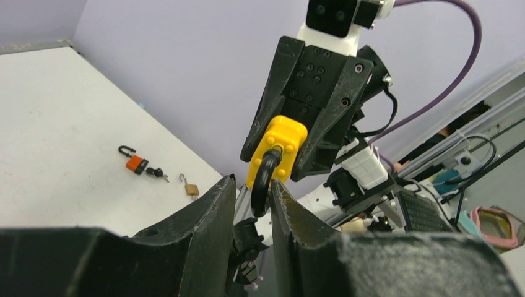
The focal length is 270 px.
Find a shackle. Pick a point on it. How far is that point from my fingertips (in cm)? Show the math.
Where the fingertips would meet: at (251, 182), depth ≈ 14.9 cm
Shackle: at (265, 179), depth ≈ 13.7 cm
Ahead = object depth − fingertip depth = 13.7 − 14.9 = -1.2 cm
Right of the fingertips ≈ 0.7 cm
Down from the fingertips ≈ -0.3 cm
Total distance = √(ahead² + right² + down²) = √((-1.2)² + 0.7² + (-0.3)²) = 1.4 cm
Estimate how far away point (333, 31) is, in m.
0.239
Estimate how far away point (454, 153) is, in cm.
70.2
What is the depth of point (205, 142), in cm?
92.4
